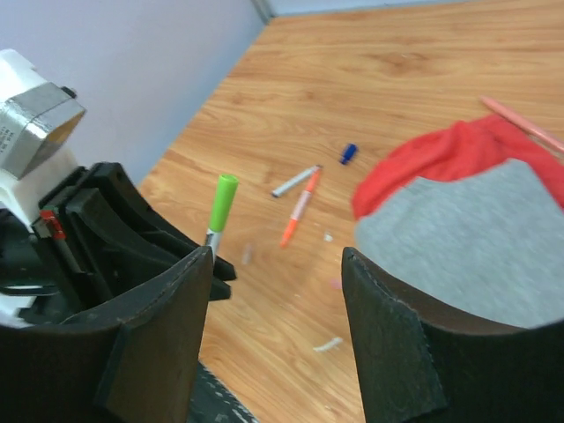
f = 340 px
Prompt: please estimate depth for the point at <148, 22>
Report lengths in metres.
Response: 0.720 m.

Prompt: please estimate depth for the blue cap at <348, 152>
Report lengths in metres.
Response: 0.503 m.

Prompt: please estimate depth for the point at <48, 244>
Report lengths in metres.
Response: 0.199 m.

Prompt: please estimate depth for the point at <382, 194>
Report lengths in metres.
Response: 0.422 m.

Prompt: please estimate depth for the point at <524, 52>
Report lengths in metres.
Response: 0.466 m.

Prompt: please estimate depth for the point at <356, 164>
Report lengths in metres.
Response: 0.500 m.

